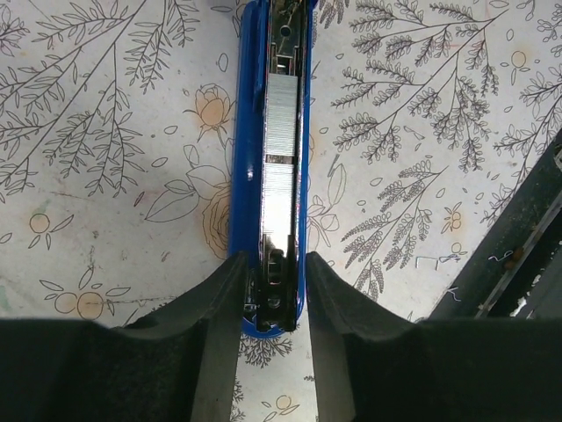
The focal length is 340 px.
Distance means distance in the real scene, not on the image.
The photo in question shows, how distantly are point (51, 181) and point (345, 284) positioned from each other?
0.132 m

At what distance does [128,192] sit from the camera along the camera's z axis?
153 mm

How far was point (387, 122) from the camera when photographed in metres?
0.173

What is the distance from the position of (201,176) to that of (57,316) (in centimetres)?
8.8

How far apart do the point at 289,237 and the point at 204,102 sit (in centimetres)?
7.4

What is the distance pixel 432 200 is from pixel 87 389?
17.5 cm

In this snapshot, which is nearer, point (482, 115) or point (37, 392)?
point (37, 392)

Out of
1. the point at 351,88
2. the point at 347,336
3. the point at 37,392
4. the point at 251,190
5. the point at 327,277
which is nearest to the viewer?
the point at 37,392

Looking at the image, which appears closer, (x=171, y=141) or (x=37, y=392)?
(x=37, y=392)

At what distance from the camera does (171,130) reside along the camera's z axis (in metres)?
0.155

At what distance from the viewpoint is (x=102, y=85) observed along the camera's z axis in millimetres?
149

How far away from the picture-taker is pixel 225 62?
0.518 feet

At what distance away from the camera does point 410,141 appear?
175mm

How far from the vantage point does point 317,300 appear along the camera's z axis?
0.110m

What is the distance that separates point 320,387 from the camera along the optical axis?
107 mm

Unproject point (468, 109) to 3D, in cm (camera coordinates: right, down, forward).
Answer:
(9.9, -5.7, 18.0)

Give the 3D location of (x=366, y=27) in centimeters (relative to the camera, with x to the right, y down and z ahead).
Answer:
(4.2, -9.4, 16.9)

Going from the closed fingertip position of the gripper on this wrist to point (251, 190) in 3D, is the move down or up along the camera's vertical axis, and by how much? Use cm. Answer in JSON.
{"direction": "up", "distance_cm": 3.0}

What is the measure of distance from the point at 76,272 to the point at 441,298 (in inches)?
7.07

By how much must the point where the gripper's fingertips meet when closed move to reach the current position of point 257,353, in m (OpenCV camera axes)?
(-0.009, 0.048, 0.016)

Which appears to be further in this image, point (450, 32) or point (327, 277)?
point (450, 32)

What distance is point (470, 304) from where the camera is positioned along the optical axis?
20.4 centimetres

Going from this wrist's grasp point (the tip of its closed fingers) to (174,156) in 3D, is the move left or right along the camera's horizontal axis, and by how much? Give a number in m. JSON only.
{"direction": "left", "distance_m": 0.046}

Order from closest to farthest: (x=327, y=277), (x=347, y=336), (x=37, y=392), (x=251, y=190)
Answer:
(x=37, y=392)
(x=347, y=336)
(x=327, y=277)
(x=251, y=190)

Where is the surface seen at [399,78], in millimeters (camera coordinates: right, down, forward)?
(59, -70, 173)

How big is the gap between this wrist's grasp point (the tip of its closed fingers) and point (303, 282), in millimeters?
19

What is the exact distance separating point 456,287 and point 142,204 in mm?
179
